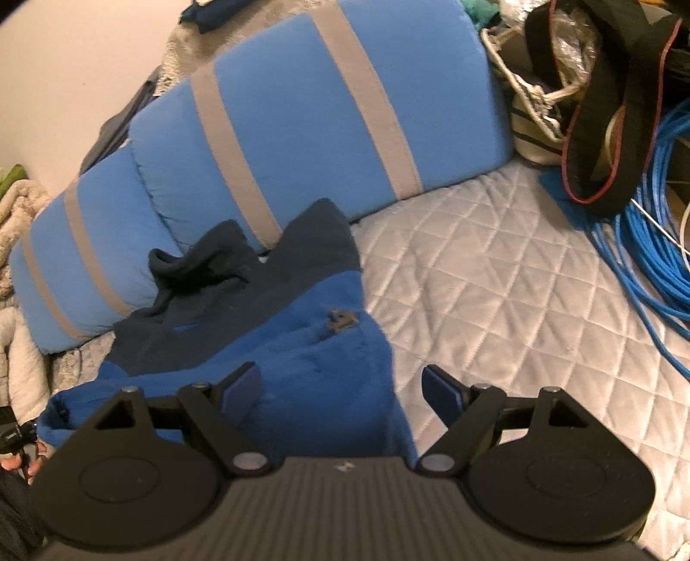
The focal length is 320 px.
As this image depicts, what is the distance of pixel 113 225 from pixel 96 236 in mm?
49

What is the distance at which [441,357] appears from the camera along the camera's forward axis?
27.8 cm

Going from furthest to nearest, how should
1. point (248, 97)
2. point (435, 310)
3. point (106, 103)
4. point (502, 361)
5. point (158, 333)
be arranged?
point (106, 103)
point (158, 333)
point (248, 97)
point (435, 310)
point (502, 361)

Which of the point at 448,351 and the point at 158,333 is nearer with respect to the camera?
the point at 448,351

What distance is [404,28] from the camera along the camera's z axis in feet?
0.970

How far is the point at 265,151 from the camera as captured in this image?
394 mm

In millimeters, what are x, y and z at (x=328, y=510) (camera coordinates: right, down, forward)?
(-3, 35, 44)

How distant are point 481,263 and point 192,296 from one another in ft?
1.312

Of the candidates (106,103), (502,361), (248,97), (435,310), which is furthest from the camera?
(106,103)

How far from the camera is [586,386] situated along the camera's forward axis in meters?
0.201

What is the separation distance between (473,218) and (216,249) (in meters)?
0.330

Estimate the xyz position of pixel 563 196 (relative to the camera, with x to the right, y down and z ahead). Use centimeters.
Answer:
(26.6, -12.2, 31.6)

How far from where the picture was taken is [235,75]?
1.166 ft

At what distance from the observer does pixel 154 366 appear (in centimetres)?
37.3

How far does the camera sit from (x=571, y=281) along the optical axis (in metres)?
0.263

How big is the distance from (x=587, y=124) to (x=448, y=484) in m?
0.403

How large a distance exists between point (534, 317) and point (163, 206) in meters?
0.537

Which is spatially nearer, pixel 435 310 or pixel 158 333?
pixel 435 310

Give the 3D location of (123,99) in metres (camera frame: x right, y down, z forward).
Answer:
(-0.564, -0.500, 0.565)

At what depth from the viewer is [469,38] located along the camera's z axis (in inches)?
11.85

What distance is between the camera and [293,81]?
0.346m

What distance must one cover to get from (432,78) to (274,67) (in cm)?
20.5
